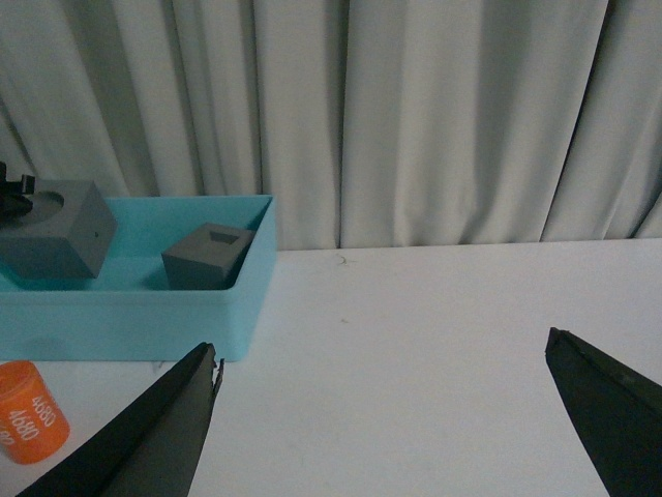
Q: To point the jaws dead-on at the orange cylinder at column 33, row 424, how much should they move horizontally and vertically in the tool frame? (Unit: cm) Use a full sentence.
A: In the tool frame, pointing the fingers straight at the orange cylinder at column 33, row 424 calls for a shift of 26.3 cm left and 23.1 cm down.
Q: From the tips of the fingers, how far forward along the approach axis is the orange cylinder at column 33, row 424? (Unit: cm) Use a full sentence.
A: Moving straight along its axis, the tool tip reaches the level of the orange cylinder at column 33, row 424 after 15.2 cm.
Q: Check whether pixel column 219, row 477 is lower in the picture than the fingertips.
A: Yes.
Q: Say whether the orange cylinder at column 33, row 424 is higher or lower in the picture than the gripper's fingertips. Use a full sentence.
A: The orange cylinder at column 33, row 424 is lower in the picture.
